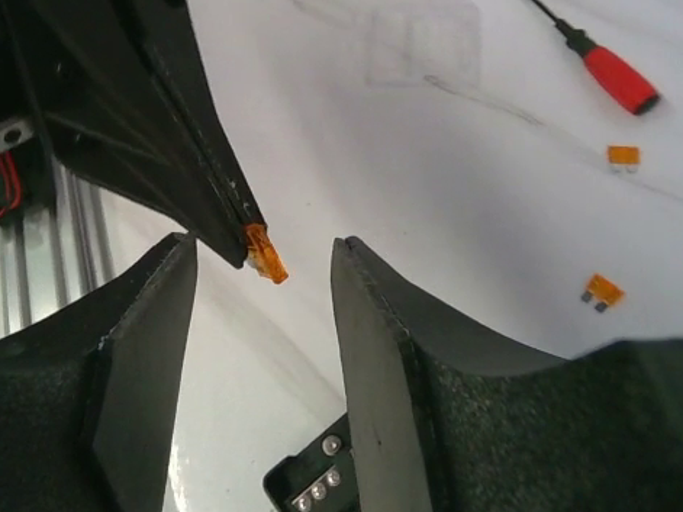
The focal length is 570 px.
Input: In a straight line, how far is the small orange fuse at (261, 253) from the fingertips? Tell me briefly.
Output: My estimate: 25mm.
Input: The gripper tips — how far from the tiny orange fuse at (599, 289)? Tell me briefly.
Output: I'd put it at 289mm.
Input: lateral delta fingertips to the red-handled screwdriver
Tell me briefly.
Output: 244mm right or so.
